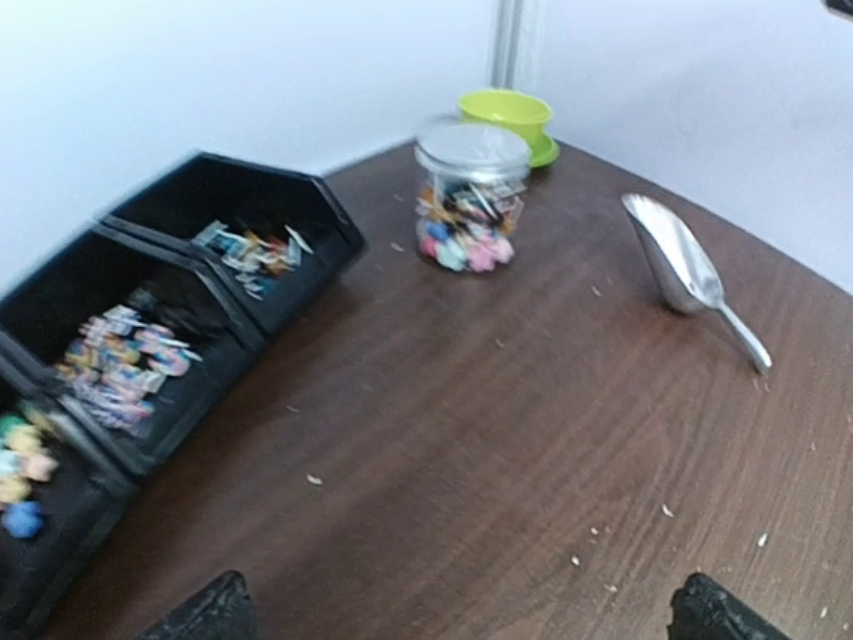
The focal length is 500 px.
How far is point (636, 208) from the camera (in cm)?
38.3
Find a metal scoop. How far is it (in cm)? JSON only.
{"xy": [689, 282], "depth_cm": 36.0}
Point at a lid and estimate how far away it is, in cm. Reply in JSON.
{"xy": [473, 151], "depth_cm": 35.1}
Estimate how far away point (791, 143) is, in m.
0.466
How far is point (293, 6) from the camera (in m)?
0.393
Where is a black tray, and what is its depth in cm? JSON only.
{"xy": [248, 196], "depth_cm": 38.8}
